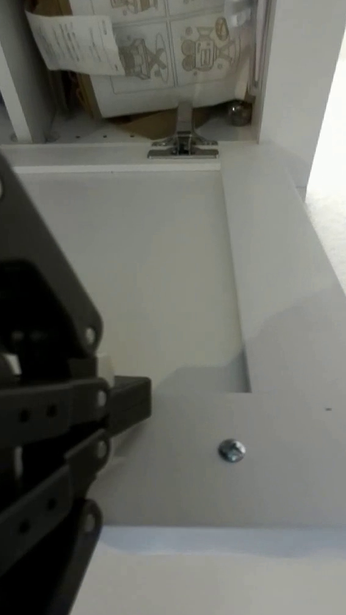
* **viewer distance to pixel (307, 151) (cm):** 41.9
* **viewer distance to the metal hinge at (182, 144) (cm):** 42.2
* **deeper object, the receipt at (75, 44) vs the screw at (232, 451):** receipt
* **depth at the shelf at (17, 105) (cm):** 42.6
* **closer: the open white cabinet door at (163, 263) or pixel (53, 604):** pixel (53, 604)
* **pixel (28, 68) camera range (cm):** 44.1
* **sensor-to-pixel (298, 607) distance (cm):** 27.2
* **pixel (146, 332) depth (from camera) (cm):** 23.7
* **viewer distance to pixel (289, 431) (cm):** 17.4
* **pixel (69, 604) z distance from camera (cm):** 11.0
